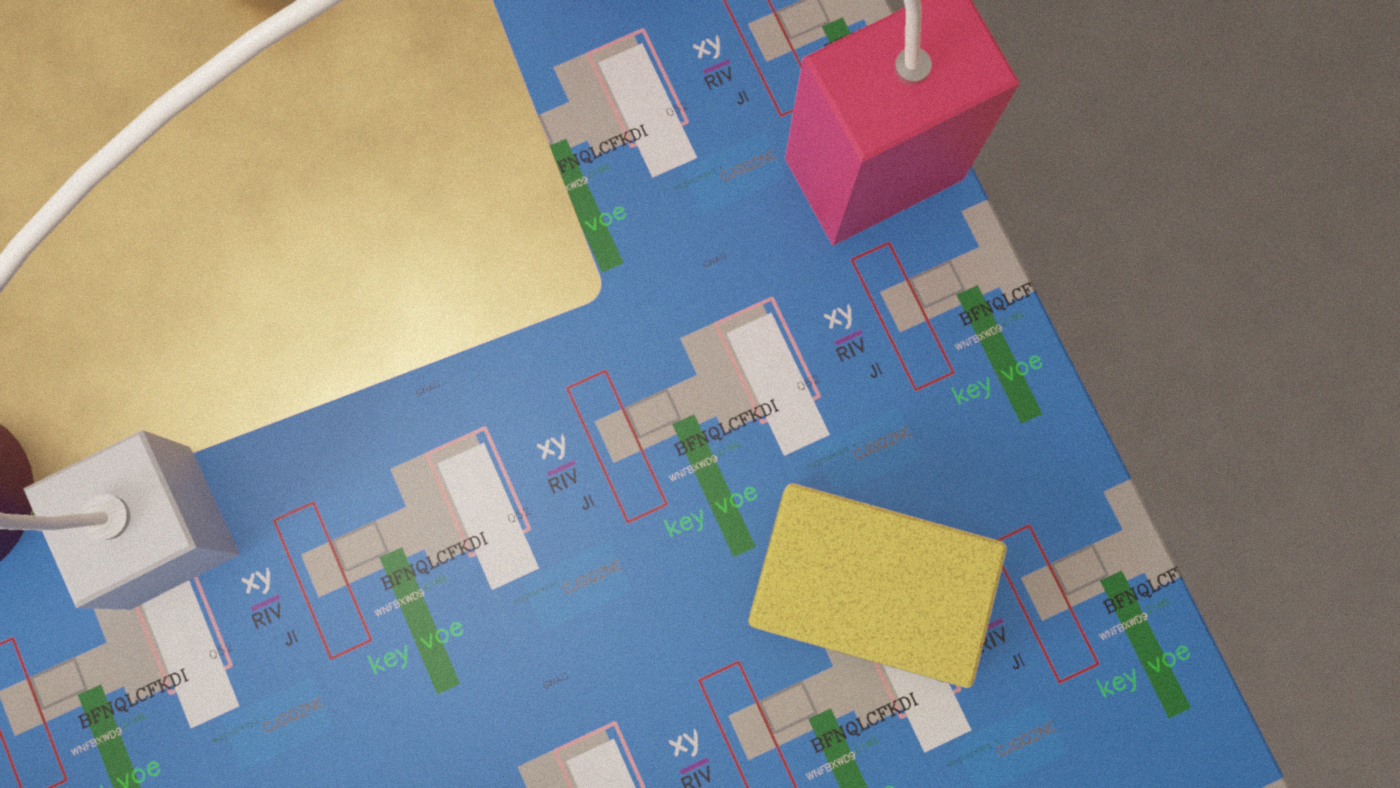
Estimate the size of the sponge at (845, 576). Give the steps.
Real size: about 11.2 cm
Edge pixels: (766, 554), (989, 616)
Apparent size = sqrt((989 - 766)^2 + (616 - 554)^2) = 231 px
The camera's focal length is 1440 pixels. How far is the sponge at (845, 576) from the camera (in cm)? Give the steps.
Distance = focal length * real size / apparent size = 1440 * 11.2 / 231 = 69.8 cm
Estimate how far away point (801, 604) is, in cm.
69.4
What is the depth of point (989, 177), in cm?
169.7
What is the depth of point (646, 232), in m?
0.758
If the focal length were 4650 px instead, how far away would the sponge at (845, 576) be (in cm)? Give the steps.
Distance = focal length * real size / apparent size = 4650 * 11.2 / 231 = 225.5 cm
